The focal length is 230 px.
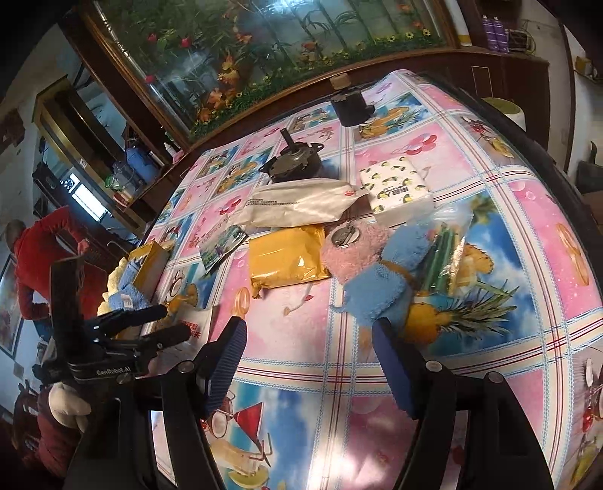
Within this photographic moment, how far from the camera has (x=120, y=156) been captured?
137.7cm

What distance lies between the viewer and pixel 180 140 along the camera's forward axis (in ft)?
4.24

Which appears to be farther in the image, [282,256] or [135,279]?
[135,279]

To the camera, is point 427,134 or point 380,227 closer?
point 380,227

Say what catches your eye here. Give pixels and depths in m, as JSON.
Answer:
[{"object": "pink plush", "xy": [352, 248], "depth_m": 0.168}, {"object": "yellow packet", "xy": [286, 260], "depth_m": 0.198}, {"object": "lemon-print tissue pack", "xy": [396, 189], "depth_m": 0.184}, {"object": "white foil bag", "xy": [298, 205], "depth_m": 0.208}, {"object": "blue plush", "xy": [384, 290], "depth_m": 0.132}]

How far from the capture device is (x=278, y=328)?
0.19 m

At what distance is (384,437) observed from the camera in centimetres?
10.4

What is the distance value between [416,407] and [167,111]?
1.82m

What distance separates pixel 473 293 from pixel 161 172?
1.84 metres

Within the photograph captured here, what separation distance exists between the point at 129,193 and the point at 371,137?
209.1cm

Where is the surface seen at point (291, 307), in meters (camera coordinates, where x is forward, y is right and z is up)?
(0.195, -0.014, -0.041)

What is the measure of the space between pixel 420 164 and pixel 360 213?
0.09 m

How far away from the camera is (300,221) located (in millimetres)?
208

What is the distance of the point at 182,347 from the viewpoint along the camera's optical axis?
0.23 m

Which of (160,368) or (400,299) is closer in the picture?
(400,299)

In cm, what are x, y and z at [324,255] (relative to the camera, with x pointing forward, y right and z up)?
(18.0, 1.3, 0.3)

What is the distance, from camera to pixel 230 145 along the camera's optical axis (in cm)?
64.2

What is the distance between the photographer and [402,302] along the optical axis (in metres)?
0.13
